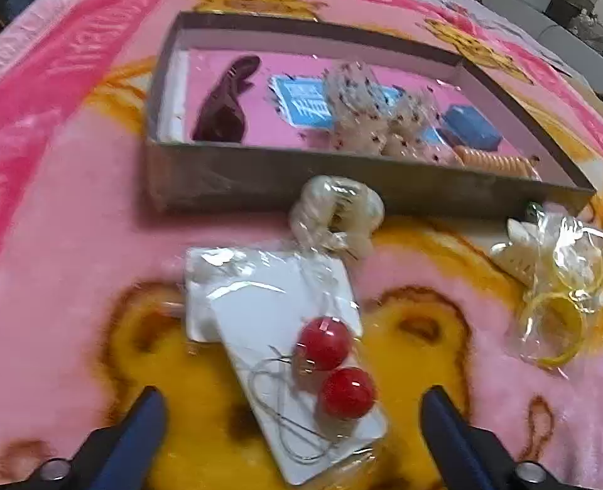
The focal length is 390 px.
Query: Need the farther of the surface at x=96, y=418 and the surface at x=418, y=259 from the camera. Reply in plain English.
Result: Looks like the surface at x=418, y=259.
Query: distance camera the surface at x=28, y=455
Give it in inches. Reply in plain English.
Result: The depth is 3.6 inches.
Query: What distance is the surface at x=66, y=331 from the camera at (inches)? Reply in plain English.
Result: Estimated at 4.9 inches.
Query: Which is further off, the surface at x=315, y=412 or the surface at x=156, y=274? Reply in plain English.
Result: The surface at x=156, y=274 is further away.
